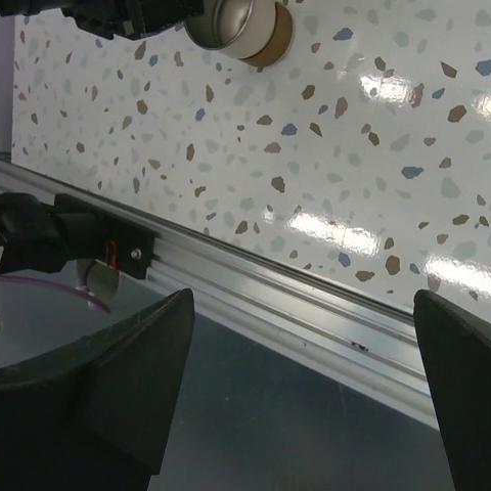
Is the separation between the beige cup at pixel 250,31 and the tool tip below 8 in? Answer in JSON.
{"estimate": false}

